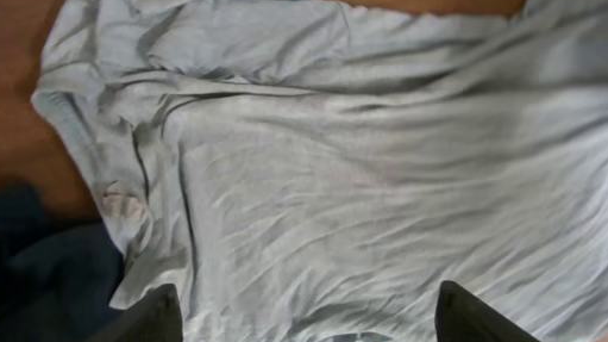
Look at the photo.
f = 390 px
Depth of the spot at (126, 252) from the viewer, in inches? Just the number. 12.3
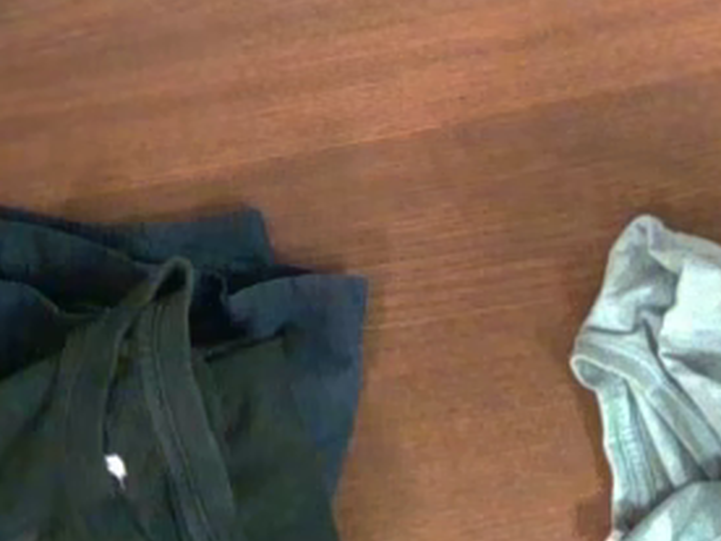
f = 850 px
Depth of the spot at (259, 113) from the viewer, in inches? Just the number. 18.9
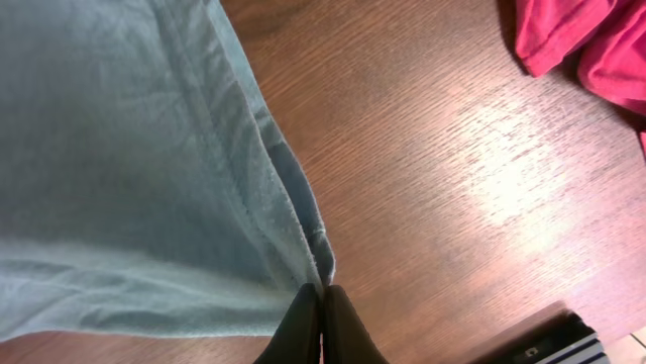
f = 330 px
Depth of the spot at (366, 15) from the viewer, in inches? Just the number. 7.0
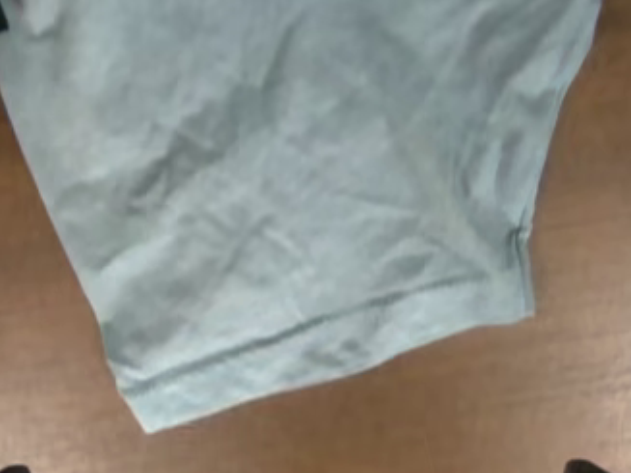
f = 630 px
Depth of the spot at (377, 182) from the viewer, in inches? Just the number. 8.8
